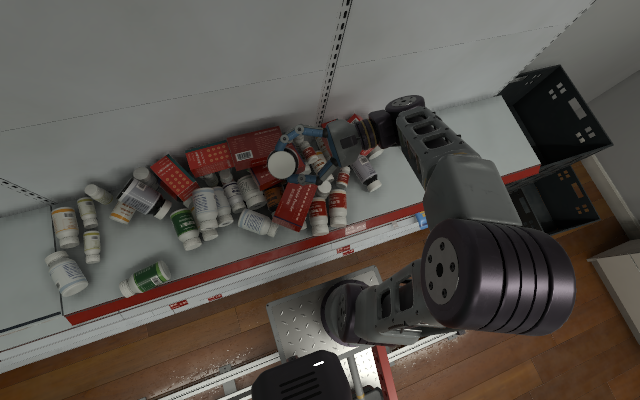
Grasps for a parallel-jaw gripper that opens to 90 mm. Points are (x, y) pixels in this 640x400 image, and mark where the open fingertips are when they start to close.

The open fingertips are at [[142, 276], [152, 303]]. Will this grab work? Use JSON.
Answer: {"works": false, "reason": "finger_hits_object"}

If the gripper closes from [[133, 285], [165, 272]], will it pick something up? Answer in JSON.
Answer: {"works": false, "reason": "too_narrow"}

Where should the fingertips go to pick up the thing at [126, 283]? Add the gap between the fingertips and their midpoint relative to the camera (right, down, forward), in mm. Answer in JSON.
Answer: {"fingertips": [[140, 267], [151, 293]], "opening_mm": 72, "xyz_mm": [-439, 203, 769]}

